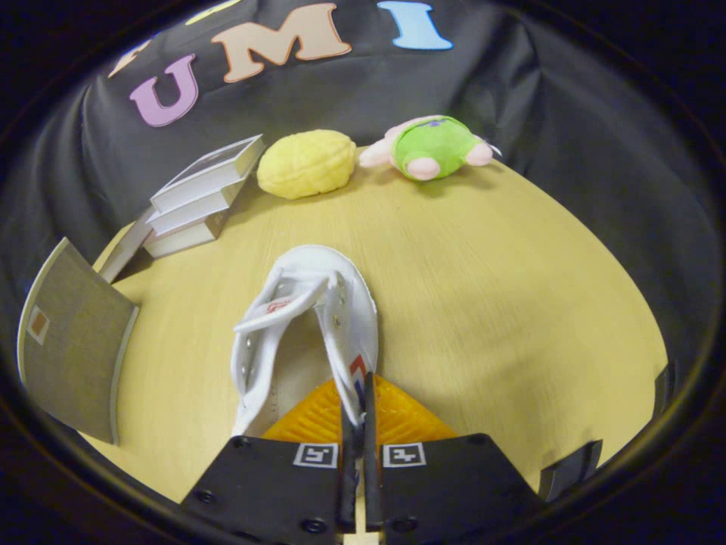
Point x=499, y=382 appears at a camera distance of 15.4 cm.
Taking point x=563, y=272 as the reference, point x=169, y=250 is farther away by 13.4 cm.
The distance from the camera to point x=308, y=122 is 62.3 cm.
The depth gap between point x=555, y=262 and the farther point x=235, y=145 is 21.2 cm.
